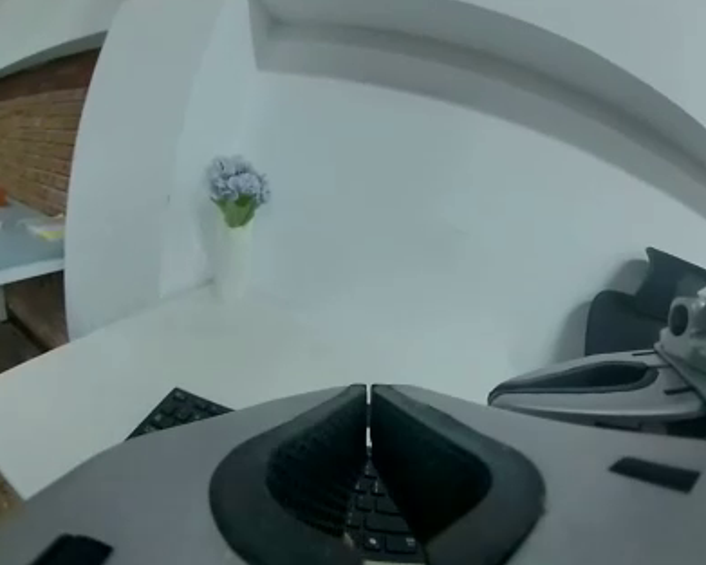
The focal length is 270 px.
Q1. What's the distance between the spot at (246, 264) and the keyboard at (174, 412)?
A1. 38.9 centimeters

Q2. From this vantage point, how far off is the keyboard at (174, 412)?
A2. 27.1 centimeters

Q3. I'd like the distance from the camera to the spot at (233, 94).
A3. 51.6 centimeters

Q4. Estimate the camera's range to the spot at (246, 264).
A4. 60.8 centimeters

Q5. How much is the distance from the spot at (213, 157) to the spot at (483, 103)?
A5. 63.7 centimeters

